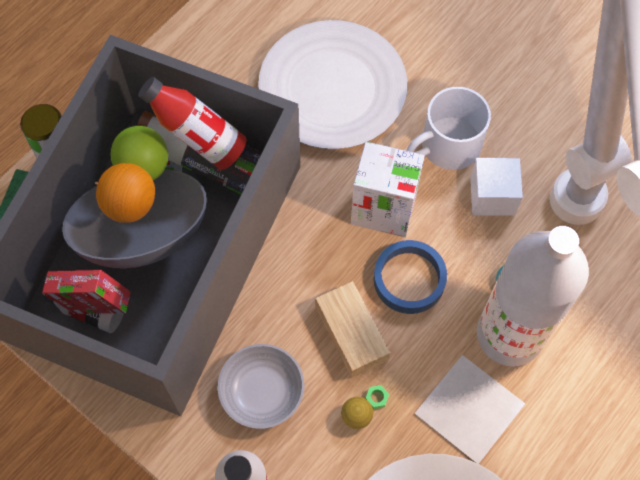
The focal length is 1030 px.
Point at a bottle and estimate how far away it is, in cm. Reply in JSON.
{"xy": [532, 295], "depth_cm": 109.8}
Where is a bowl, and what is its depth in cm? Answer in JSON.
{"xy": [143, 234], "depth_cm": 133.1}
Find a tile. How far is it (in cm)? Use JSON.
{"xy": [469, 409], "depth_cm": 128.9}
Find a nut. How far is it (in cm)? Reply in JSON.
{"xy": [382, 392], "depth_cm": 129.1}
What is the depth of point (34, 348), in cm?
127.9
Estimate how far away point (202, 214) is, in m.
1.272
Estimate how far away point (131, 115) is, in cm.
144.2
